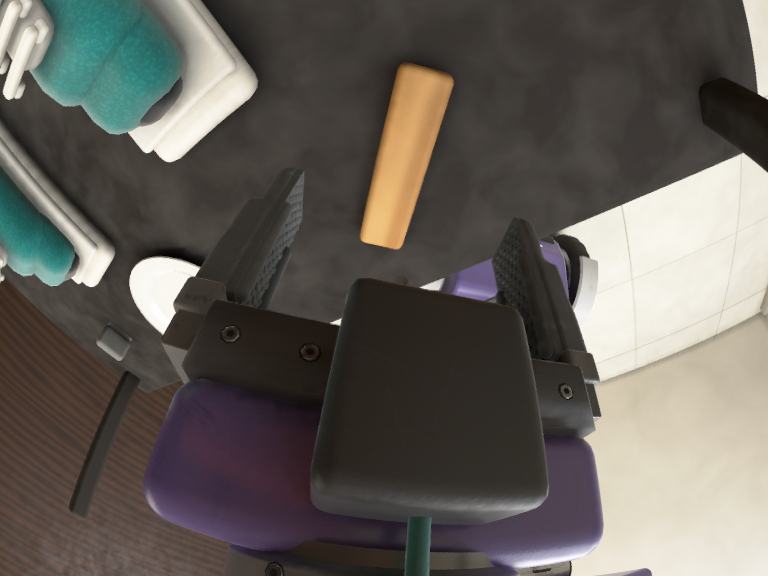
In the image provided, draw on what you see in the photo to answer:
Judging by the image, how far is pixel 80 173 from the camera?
22.7 centimetres

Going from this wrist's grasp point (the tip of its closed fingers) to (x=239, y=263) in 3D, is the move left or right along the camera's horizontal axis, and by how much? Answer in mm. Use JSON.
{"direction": "left", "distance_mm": 53}

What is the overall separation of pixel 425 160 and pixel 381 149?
0.027 m

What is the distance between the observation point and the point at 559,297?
0.372 ft

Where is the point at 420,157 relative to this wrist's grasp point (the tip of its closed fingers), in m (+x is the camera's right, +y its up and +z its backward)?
(0.012, 0.046, -0.043)

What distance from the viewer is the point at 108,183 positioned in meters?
0.235

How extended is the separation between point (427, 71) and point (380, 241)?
122 mm

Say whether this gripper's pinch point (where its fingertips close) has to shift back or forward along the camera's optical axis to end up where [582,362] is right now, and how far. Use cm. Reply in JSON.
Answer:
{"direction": "back", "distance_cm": 6.2}

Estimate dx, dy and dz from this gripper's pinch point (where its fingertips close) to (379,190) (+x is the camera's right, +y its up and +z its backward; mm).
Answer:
(-13, 30, -62)

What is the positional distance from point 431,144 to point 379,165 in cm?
3.5

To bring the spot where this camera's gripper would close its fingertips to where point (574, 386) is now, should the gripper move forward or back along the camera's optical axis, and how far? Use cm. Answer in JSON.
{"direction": "back", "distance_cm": 7.9}

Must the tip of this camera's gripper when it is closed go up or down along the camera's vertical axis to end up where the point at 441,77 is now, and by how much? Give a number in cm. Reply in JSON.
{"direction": "up", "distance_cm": 8.1}

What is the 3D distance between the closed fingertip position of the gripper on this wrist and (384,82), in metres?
0.091

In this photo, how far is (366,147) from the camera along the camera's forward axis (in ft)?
0.688

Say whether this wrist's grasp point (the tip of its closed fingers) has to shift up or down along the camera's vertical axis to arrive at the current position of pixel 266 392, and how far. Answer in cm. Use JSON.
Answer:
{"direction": "down", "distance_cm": 5.3}

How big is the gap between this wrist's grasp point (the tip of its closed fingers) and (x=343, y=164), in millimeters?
90

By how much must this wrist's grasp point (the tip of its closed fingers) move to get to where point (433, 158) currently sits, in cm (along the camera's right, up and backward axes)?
(2.2, 5.1, -5.6)

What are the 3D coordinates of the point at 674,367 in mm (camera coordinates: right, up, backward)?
(1717, -470, -1498)

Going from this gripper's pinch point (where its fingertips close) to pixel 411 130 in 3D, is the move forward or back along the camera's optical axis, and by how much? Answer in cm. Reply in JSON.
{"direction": "forward", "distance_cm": 3.1}

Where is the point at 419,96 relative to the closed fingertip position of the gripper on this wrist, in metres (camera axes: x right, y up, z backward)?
(0.010, 0.073, -0.016)
